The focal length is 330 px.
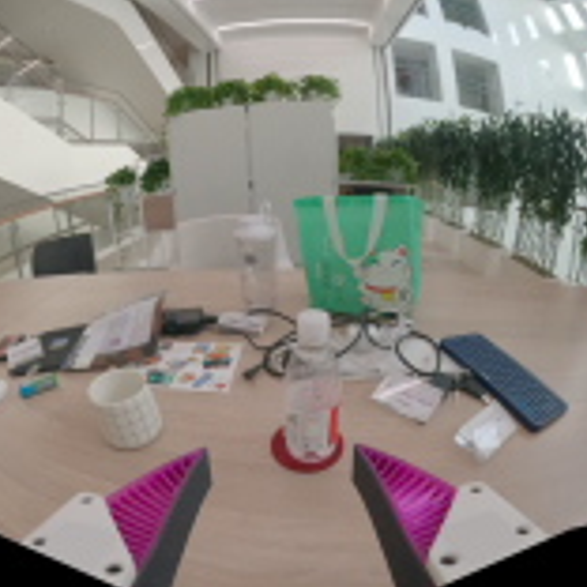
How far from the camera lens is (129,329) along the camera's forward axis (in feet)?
1.991

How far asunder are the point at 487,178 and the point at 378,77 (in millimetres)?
4451

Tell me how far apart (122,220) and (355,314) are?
10.963 ft

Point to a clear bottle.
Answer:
(314,366)

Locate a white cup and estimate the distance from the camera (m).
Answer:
(126, 404), 0.327 m

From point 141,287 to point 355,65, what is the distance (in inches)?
283.23

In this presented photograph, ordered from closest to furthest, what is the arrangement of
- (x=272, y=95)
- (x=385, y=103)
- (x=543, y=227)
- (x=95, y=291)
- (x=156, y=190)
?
(x=95, y=291), (x=543, y=227), (x=272, y=95), (x=156, y=190), (x=385, y=103)

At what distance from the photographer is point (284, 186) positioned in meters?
2.802

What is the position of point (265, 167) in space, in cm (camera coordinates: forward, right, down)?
(275.0, -23.8, -111.8)

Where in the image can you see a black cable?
[408, 366]

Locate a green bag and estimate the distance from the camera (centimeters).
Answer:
(378, 253), 63.6 centimeters

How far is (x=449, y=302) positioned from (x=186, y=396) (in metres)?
0.663

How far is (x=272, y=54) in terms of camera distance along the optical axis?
5.843 meters

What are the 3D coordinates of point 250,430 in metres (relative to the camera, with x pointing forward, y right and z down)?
(0.390, -0.054, 0.174)

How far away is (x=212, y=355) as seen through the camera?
1.852 ft

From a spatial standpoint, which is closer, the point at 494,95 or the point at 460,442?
the point at 460,442

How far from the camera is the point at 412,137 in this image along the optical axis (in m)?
4.334

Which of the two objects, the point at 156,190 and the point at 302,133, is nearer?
the point at 302,133

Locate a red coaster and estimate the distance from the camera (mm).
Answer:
(306, 464), 335 mm

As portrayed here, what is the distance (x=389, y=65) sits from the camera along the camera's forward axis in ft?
17.769

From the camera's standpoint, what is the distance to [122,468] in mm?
314

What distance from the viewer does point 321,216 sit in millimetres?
650

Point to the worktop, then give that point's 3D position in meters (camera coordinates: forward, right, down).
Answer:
[28, 472], at (0.270, -0.350, 0.224)
